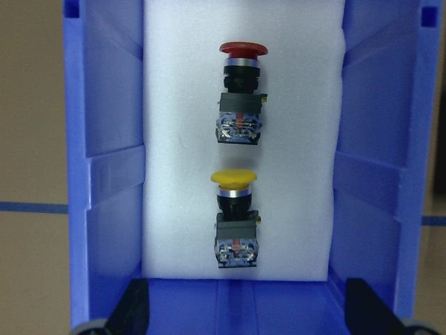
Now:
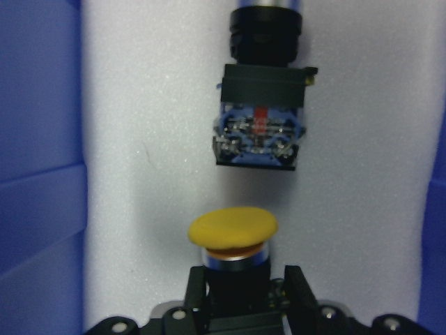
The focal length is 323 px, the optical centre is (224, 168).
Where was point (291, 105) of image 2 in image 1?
[255, 112]
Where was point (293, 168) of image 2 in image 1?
[256, 144]
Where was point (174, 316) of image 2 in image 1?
on the gripper
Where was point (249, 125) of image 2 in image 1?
[234, 122]
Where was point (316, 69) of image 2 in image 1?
[266, 94]
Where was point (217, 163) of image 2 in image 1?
[218, 142]
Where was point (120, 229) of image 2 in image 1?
[164, 181]
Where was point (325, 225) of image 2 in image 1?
[278, 177]
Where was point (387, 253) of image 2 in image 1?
[313, 193]
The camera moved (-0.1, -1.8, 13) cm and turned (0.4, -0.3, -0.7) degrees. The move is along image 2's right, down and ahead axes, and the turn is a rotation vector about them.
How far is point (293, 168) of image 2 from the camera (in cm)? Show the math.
Match in image 1: (256, 144)
Lens distortion: small
Without the rotation = (256, 144) rotated by (-0.4, 0.3, 0.7) degrees = (258, 147)
Disparity in x = 258 - 293 = -35 px
Pixels from centre = 258 - 224 = 34 px
Depth = (focal length * move right - pixels from centre * move ahead) / disparity = (323 * (-0.1) - 34 * 13) / (-35) = (-32.3 - 442) / (-35) = -474.3 / (-35) = 13.6 cm
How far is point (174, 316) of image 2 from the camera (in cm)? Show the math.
Match in image 1: it moves with the camera, so can't triangulate
Estimated depth: about 10.8 cm
